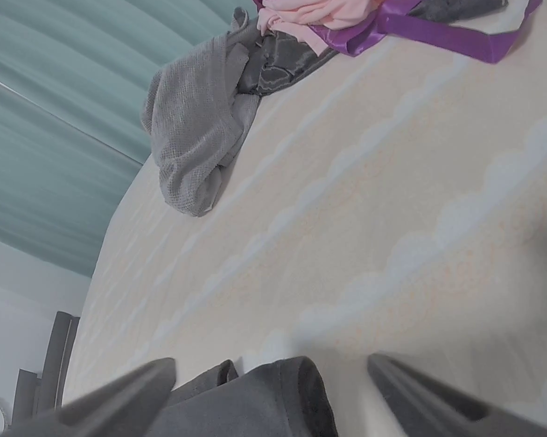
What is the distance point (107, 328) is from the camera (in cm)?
40.6

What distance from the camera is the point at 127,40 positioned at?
3.308 feet

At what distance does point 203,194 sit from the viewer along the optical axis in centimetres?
25.1

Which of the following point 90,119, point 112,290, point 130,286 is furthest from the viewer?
point 90,119

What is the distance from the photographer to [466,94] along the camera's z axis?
107 mm

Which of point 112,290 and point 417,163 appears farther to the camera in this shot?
point 112,290

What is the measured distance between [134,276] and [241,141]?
0.300 metres

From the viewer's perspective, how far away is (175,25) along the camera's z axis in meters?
1.030

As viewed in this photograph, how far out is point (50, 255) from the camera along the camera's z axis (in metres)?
1.815

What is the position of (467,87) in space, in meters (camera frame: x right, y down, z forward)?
(0.110, -0.076, 0.107)

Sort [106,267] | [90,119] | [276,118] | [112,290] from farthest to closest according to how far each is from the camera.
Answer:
[90,119] > [106,267] > [112,290] > [276,118]

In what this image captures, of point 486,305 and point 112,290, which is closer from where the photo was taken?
point 486,305

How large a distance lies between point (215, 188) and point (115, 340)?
319mm

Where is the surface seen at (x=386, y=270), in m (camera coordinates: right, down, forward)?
(0.051, 0.023, 0.102)

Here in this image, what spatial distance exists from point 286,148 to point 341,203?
0.091 meters

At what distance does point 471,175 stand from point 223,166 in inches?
9.68

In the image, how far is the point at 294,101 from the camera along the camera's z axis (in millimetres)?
242

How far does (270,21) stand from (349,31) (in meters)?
0.118

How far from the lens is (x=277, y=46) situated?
0.879 feet

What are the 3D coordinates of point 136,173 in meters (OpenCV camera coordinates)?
(-0.962, -0.333, 1.555)

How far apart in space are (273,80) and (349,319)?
287 mm

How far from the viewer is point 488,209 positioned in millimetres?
81

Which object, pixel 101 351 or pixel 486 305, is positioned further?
pixel 101 351
